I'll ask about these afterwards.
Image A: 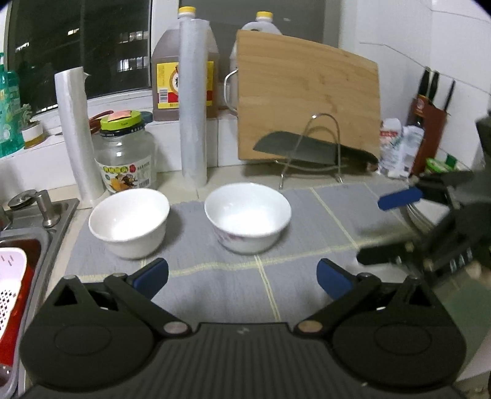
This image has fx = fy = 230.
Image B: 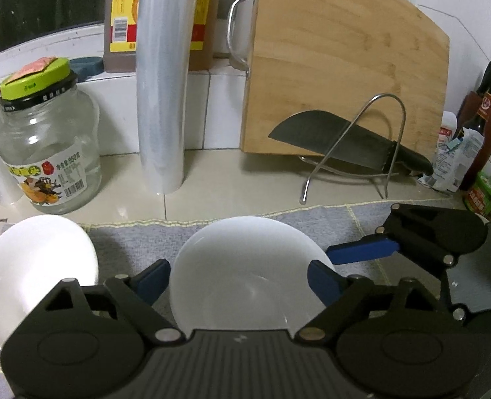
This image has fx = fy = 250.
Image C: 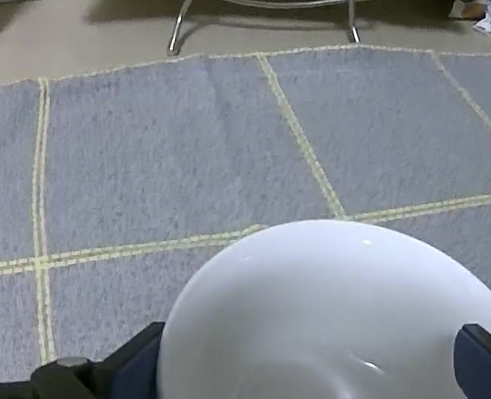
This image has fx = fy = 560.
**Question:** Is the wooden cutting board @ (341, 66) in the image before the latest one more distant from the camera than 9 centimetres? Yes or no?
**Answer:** yes

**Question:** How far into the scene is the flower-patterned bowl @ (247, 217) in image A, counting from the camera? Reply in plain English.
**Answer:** I'd say 33.4 centimetres.

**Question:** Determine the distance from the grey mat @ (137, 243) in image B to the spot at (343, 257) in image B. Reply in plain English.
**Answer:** About 17.2 centimetres apart.

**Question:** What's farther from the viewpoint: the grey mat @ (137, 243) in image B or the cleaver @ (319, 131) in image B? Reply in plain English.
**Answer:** I think the cleaver.

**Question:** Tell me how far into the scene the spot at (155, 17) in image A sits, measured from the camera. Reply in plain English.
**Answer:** It's 35.1 centimetres away.

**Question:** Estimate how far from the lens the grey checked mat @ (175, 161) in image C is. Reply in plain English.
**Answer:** Somewhere near 30.2 centimetres.

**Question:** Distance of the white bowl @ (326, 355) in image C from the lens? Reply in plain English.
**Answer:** The camera is 17.3 centimetres from the white bowl @ (326, 355) in image C.

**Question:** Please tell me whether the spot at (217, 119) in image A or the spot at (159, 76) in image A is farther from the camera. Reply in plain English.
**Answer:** The spot at (217, 119) in image A is the farther one.

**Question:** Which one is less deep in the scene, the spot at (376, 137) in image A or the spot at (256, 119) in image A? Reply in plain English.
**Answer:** The closer one is the spot at (256, 119) in image A.

